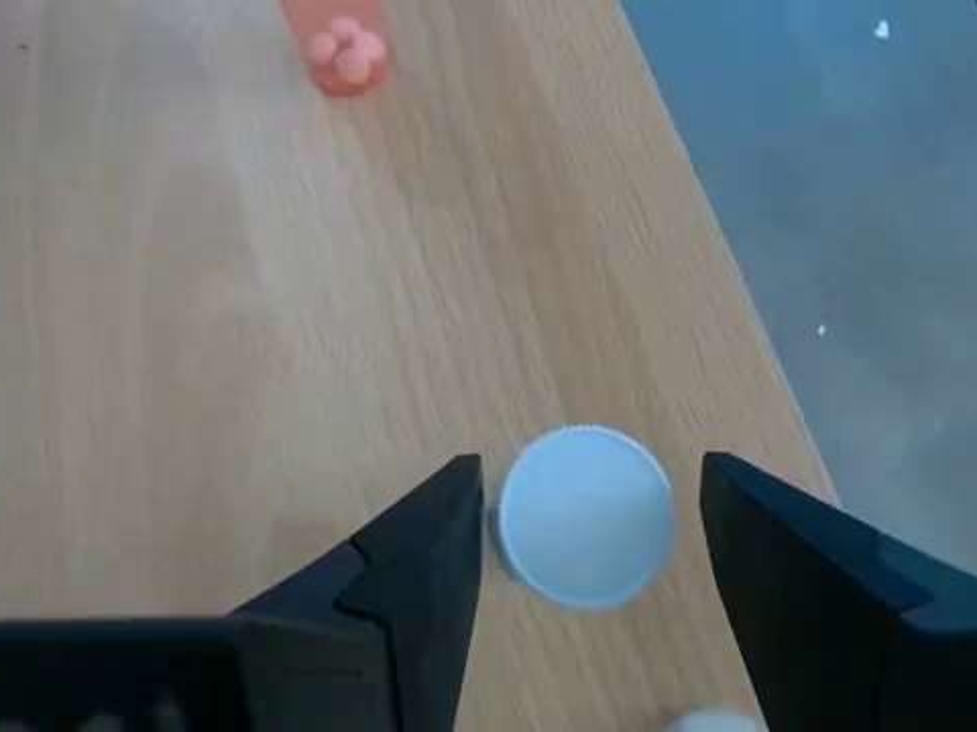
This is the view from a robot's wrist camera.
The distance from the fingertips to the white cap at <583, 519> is twelve millimetres.
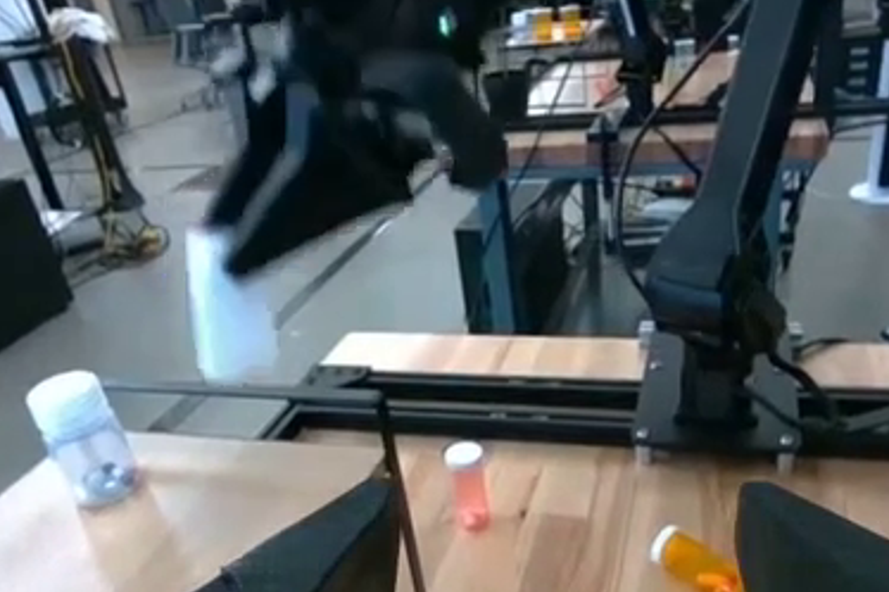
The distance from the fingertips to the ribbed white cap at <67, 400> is three hundred forty-one millimetres.
